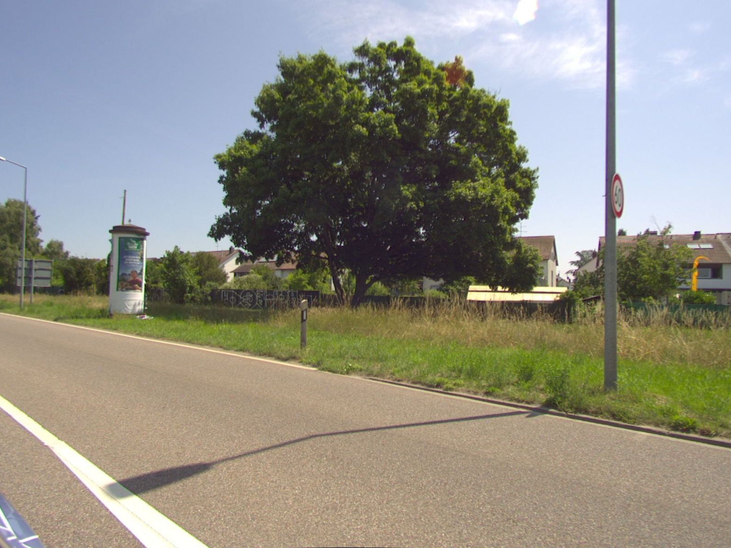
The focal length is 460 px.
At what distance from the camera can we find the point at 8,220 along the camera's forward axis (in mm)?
67437

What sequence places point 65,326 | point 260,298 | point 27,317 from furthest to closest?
1. point 260,298
2. point 27,317
3. point 65,326

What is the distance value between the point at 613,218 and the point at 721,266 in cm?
5811

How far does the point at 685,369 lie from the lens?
797 centimetres

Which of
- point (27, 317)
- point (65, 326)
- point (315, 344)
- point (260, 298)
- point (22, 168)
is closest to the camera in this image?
point (315, 344)

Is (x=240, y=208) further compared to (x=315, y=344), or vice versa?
(x=240, y=208)

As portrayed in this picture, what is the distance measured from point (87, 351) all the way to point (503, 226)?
16.3 metres

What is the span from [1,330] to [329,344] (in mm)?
13160

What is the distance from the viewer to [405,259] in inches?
1076

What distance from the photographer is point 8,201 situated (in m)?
70.1

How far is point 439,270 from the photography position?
27.3m

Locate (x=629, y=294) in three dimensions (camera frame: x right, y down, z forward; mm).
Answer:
(23146, 1782, 40583)

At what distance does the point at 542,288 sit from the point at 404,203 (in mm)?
16340

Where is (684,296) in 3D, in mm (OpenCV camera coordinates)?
(24705, 1650, 35961)

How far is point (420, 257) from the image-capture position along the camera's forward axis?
27.4 meters

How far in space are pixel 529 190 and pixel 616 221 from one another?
20.7 metres

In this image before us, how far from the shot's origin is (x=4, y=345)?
1170cm

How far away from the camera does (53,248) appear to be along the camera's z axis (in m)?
71.2

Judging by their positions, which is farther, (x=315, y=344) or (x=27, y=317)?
(x=27, y=317)

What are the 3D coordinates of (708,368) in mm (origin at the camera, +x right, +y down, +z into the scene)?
(5932, 1594, 8046)

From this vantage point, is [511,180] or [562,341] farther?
[511,180]

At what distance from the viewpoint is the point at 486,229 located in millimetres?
19761

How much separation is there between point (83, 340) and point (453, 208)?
1444 cm
